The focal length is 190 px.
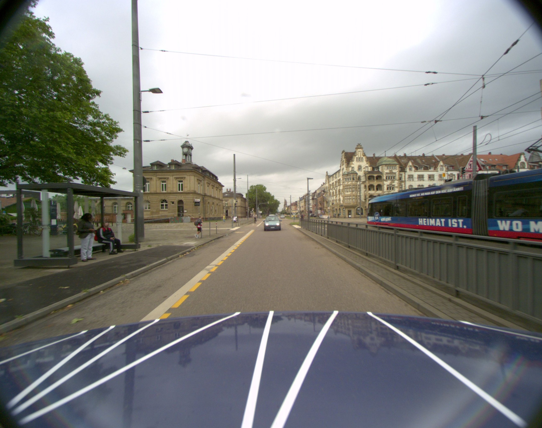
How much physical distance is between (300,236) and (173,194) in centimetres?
3185

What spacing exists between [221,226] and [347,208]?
2045 inches

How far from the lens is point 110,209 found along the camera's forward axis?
43.0 m

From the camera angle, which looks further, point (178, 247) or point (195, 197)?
point (195, 197)

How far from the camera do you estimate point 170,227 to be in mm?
27395

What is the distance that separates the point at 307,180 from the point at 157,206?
1285 inches

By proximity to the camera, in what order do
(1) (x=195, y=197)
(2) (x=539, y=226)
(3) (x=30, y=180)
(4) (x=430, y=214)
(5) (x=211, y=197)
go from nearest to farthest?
(2) (x=539, y=226) < (4) (x=430, y=214) < (3) (x=30, y=180) < (1) (x=195, y=197) < (5) (x=211, y=197)

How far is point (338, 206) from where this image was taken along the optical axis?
76.3 m

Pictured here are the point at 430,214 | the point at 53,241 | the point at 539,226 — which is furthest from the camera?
the point at 430,214

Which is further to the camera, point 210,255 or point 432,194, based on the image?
point 432,194

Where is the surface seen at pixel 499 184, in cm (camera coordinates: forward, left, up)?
(903, -1078, 148)

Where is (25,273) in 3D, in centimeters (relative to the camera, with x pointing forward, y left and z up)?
(545, 704, -164)

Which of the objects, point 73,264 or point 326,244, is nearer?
point 73,264

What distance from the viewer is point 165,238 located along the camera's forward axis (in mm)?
13903

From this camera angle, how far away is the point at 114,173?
20935mm

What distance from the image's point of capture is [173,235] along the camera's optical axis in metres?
15.7

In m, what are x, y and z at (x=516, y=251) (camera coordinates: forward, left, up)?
(8.18, -10.51, -1.51)

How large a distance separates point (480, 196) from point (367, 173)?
192 feet

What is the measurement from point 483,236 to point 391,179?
61990 millimetres

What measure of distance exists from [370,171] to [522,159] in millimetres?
50549

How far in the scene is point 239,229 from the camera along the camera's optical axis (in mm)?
22062

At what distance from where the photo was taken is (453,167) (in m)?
65.1

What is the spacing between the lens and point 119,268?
19.9ft
